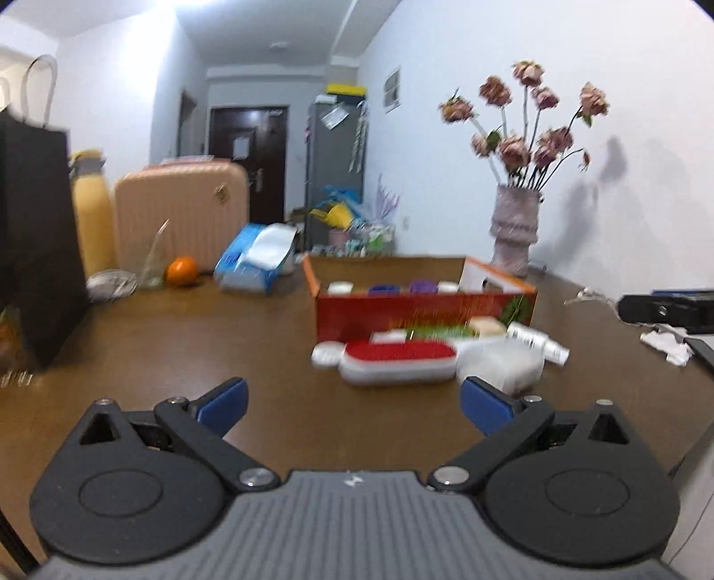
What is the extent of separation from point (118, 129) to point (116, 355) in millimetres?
2885

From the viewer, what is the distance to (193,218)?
619 millimetres

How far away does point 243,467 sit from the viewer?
0.061m

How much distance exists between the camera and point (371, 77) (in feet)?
9.059

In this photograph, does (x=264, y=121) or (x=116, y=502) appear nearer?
(x=116, y=502)

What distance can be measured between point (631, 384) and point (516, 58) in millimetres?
1203

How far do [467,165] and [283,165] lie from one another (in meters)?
3.798

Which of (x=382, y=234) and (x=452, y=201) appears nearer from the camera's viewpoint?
(x=452, y=201)

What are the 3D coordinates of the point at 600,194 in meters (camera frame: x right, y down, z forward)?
(0.666, -0.281, 0.697)

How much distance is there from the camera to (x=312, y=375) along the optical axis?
1.145 feet

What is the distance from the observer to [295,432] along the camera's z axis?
0.264 m

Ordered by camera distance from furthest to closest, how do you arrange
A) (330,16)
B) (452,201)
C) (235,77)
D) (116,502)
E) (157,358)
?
(235,77)
(330,16)
(452,201)
(157,358)
(116,502)

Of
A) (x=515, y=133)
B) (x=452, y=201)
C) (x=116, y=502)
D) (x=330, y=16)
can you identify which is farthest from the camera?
(x=330, y=16)

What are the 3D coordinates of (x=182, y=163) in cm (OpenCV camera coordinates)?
(-38.9, -30.2, 63.4)

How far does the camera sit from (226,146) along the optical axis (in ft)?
14.054

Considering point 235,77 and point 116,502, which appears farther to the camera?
point 235,77

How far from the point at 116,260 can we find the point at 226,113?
454.5cm

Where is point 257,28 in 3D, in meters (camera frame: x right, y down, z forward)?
(-1.056, -2.894, 2.605)

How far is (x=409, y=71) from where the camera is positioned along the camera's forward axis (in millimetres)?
1894

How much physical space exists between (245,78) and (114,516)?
17.386 feet

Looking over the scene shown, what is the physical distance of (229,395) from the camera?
11.8cm

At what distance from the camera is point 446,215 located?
162.3 centimetres

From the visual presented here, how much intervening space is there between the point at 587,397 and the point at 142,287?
0.758 meters
